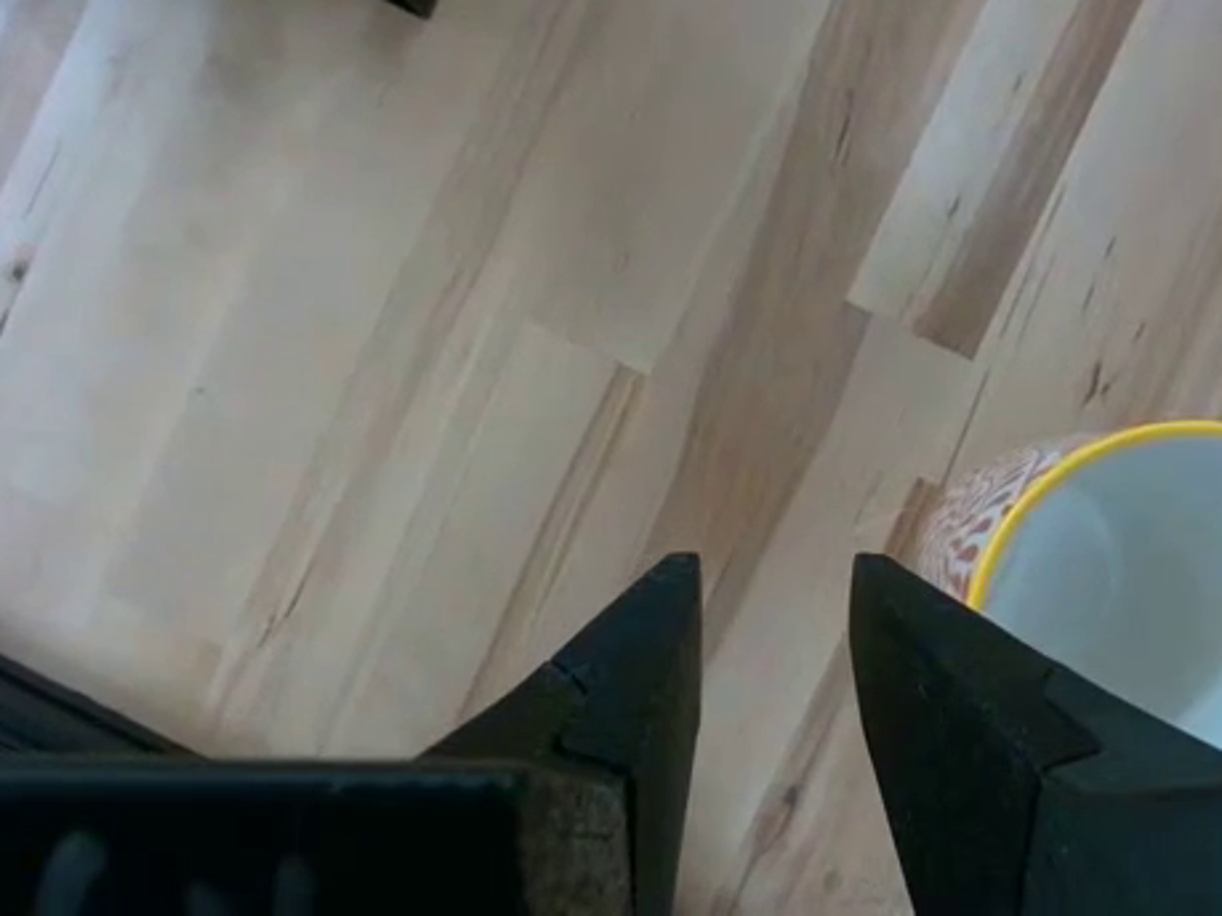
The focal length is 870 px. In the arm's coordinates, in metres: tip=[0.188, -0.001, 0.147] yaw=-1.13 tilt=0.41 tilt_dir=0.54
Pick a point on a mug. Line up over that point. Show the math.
Mug: pixel (1172, 552)
Where the gripper would land: (766, 535)
Gap right in the picture ~ 0.124 m
Gap up in the picture ~ -0.005 m
Picture right, in the arm's axes = (cos(yaw), sin(yaw)) = (cos(-1.13), sin(-1.13)) = (0.427, -0.904)
Picture up, in the arm's axes = (-sin(yaw), cos(yaw)) = (0.904, 0.427)
Move = gap right * picture right + gap up * picture up = 0.124 * (0.427, -0.904) + (-0.005) * (0.904, 0.427) = (0.048, -0.114) m
Goal = tip + move = (0.188, -0.001) + (0.048, -0.114) = (0.236, -0.115) m
Distance to move = sqrt(0.048**2 + (-0.114)**2) = 0.124 m
Lined up to begin with (within 0.02 m)? 0.124 >= 0.02, so no
